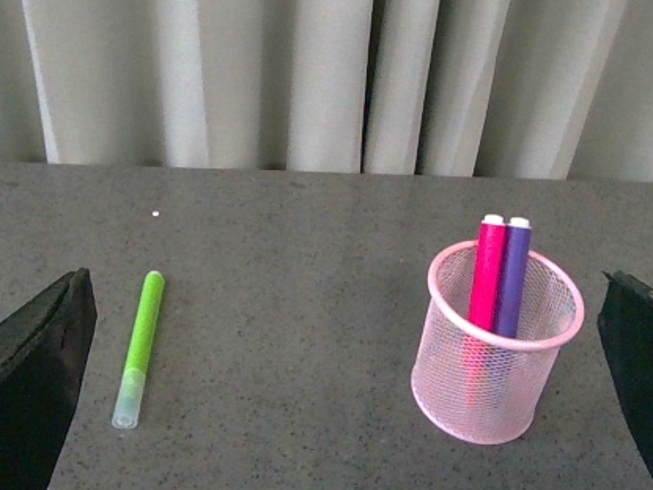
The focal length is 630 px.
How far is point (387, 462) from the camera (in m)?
0.381
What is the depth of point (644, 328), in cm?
8.9
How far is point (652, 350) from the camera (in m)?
0.087
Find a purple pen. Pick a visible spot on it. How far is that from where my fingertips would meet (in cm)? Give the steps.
Where the fingertips would meet: at (339, 298), depth ≈ 10.2 cm
Purple pen: at (516, 238), depth ≈ 36.2 cm
Ahead = object depth - fingertip depth = 36.2 - 10.2 = 26.0 cm
Right of the fingertips ≈ 12.5 cm
Down from the fingertips ≈ 2.1 cm
Distance = √(ahead² + right² + down²) = √(26.0² + 12.5² + 2.1²) = 28.9 cm
